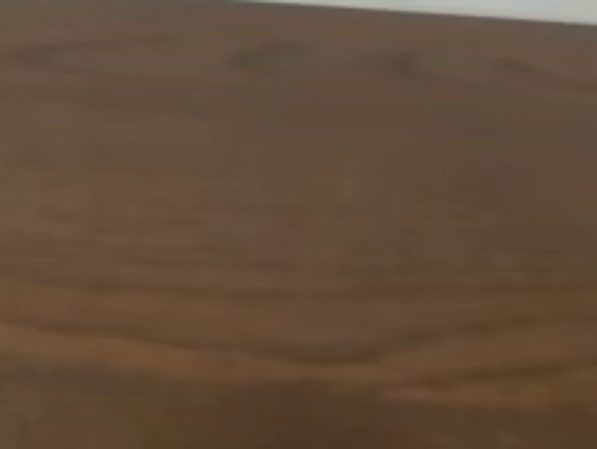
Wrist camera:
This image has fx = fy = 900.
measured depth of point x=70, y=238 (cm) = 37.6
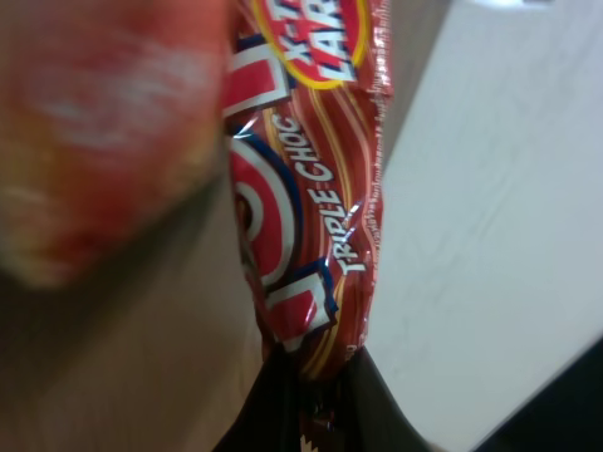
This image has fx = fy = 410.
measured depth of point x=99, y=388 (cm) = 16.3
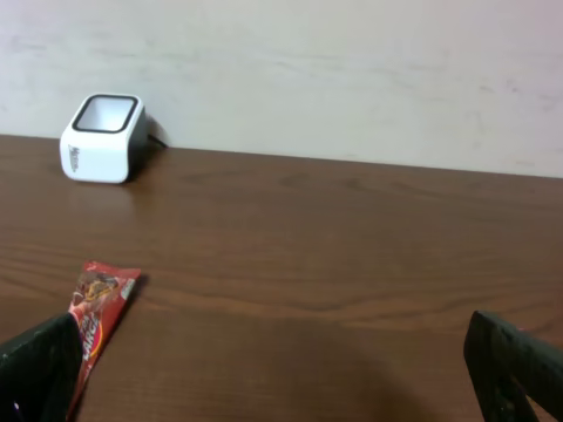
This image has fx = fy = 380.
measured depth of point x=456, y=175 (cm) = 59.2
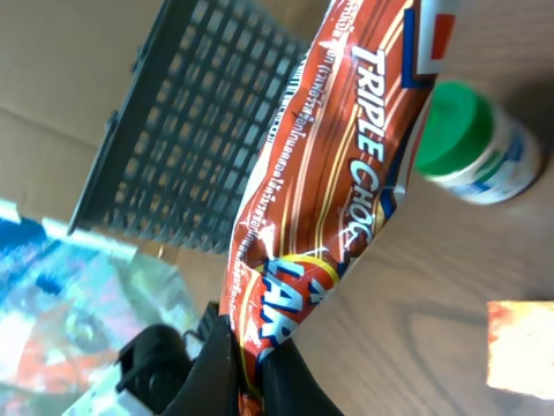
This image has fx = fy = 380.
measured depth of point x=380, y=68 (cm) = 7.1
